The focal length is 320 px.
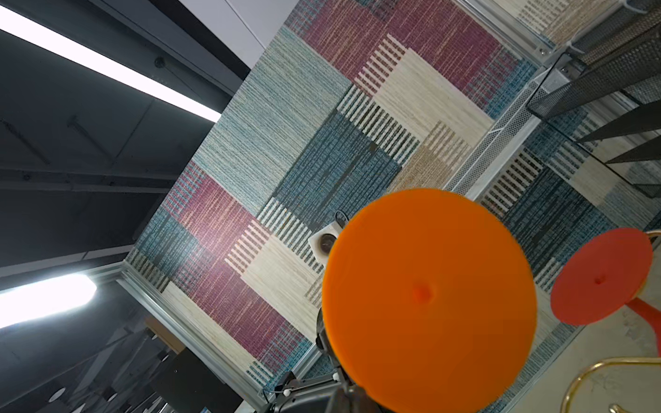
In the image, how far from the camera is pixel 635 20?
1.480 feet

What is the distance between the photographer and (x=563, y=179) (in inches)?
27.81

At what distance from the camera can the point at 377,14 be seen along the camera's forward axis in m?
0.765

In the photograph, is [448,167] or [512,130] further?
[448,167]

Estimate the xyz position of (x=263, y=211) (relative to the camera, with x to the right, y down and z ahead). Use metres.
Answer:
(-0.166, 0.013, 0.817)

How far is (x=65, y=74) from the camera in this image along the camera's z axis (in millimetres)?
2459

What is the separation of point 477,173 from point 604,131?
22.7 centimetres

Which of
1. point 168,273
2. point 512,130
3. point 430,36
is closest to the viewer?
point 512,130

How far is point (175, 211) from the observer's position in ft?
2.798

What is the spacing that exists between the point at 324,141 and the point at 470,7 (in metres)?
0.433

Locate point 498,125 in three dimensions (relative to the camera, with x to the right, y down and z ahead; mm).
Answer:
(382, -170, 706)

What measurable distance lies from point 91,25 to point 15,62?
20.15 inches

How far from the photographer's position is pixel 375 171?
0.774 metres

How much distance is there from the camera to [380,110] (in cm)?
76.9

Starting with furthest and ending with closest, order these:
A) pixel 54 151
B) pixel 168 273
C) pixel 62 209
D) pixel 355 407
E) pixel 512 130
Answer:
pixel 62 209 > pixel 54 151 > pixel 168 273 > pixel 512 130 > pixel 355 407

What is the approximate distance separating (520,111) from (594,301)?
0.523 metres

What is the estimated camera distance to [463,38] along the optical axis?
2.417 feet

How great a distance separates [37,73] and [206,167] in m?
2.359

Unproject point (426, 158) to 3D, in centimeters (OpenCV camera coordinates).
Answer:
(23.3, -10.6, 75.6)

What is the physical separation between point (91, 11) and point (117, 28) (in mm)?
208

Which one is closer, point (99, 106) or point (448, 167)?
point (448, 167)

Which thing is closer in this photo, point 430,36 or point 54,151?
point 430,36

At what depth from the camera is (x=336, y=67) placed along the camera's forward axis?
0.782 m
